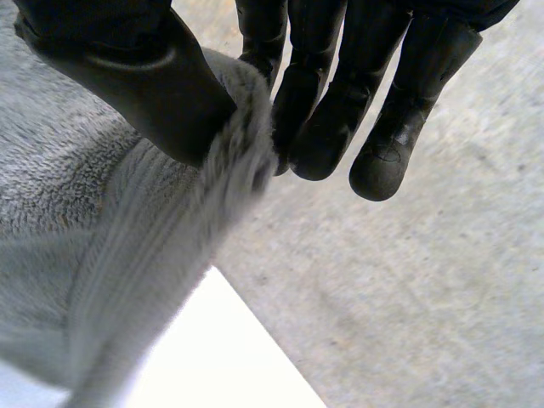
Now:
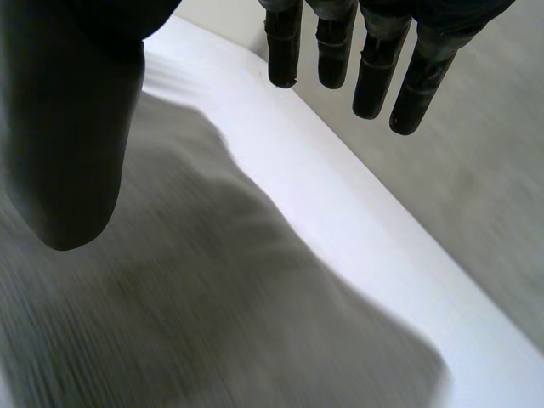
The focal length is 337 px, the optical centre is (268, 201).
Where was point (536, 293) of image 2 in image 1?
[260, 288]
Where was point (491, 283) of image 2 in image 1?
[237, 283]
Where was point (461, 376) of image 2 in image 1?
[167, 352]
